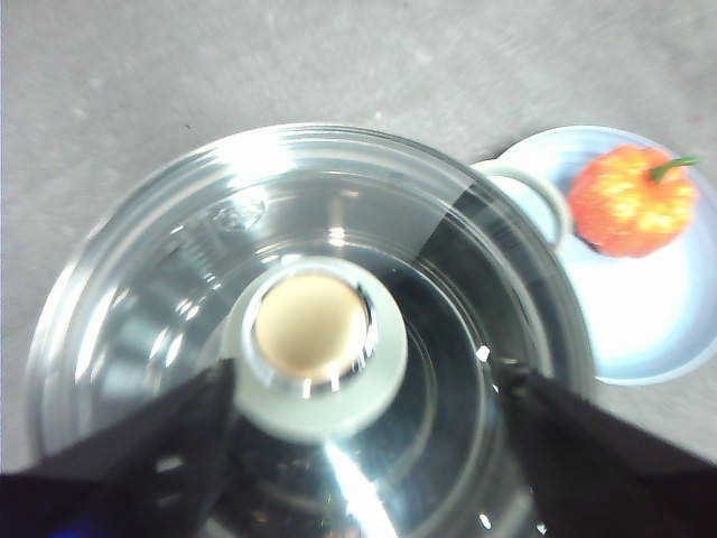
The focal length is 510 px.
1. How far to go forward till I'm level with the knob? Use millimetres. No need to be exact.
45 mm more.
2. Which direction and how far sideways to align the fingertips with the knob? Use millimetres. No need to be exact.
Should be 19 mm to the left.
